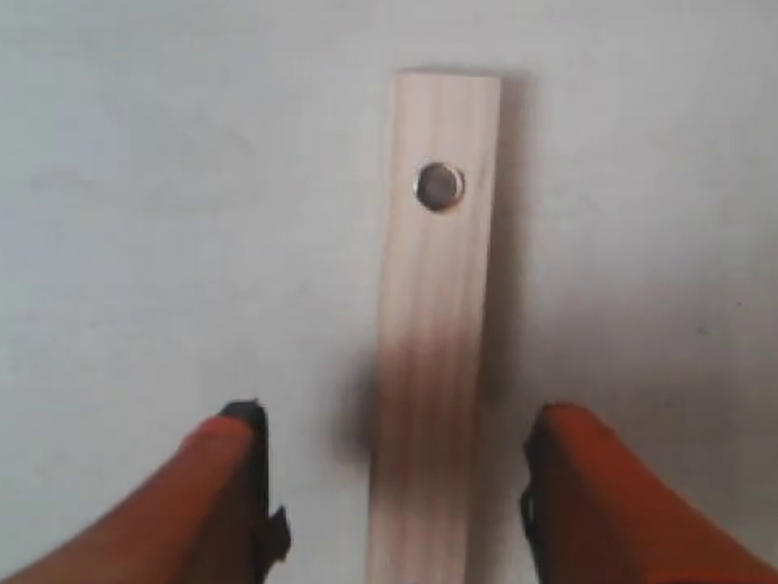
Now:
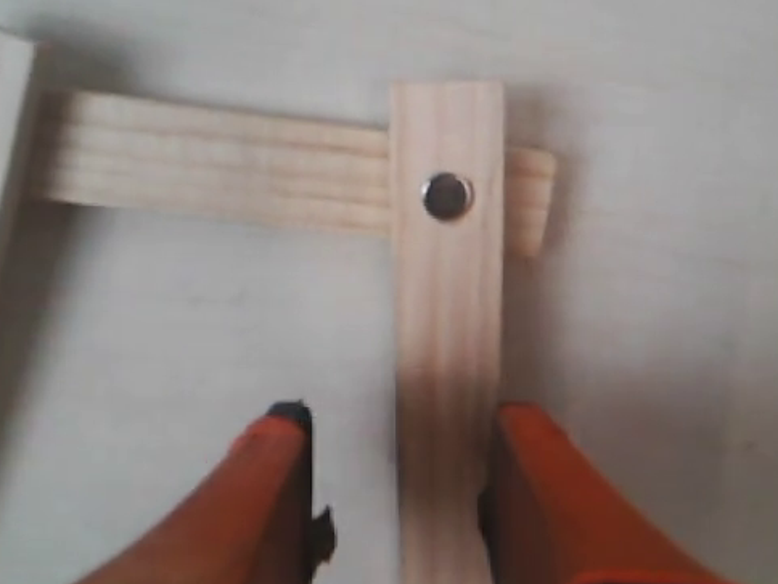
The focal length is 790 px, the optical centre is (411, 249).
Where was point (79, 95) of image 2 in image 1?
out of view
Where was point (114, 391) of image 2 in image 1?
out of view
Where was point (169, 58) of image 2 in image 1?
out of view
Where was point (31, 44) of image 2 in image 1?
out of view
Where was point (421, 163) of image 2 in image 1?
moved
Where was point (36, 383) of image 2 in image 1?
out of view
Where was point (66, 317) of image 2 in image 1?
out of view
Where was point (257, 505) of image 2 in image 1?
on the gripper
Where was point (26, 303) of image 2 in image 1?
out of view
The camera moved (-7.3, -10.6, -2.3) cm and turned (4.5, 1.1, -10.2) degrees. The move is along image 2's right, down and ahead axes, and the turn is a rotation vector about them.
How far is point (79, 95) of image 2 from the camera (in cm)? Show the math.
Same point in image 1: out of view, so can't triangulate
Estimated depth ≈ 12.3 cm
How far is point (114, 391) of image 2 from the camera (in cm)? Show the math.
Same point in image 1: out of view, so can't triangulate
Estimated depth ≈ 14.0 cm
